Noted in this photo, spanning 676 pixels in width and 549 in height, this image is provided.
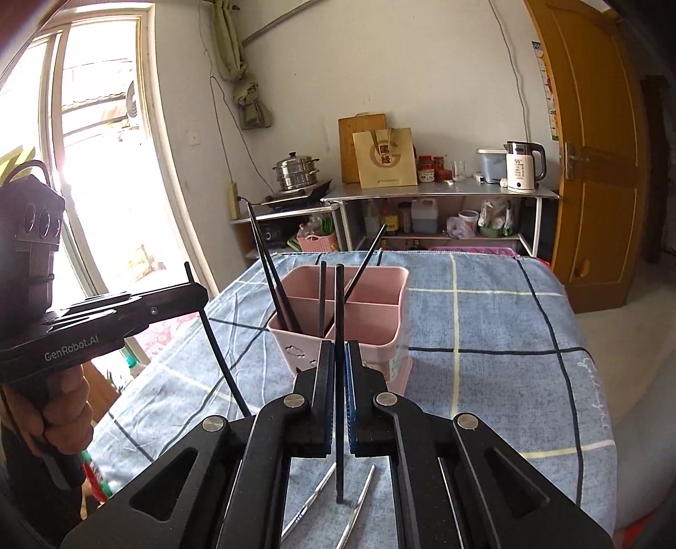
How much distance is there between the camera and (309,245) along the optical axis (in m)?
1.438

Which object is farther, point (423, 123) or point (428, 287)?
point (423, 123)

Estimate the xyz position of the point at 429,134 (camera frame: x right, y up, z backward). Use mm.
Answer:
(551, 886, -1292)

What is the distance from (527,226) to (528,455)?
1.419m

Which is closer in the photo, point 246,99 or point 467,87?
point 467,87

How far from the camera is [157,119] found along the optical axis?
37.86 inches

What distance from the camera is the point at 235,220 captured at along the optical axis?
4.938 feet

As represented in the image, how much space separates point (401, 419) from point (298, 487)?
22.8 centimetres

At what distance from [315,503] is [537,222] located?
1325 millimetres

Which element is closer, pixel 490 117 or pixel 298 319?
pixel 298 319

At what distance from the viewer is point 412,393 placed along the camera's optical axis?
0.287m

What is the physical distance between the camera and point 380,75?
1.186m

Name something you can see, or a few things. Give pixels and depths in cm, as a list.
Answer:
- pink divided basket (380, 334): 27.4 cm

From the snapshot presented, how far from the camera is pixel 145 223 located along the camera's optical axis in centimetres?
288.8

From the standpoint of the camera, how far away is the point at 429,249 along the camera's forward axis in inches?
58.16

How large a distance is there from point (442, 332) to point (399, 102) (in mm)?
1476

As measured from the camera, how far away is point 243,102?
4.545ft

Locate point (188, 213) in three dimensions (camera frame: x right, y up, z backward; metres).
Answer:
(-0.820, 0.392, -1.242)
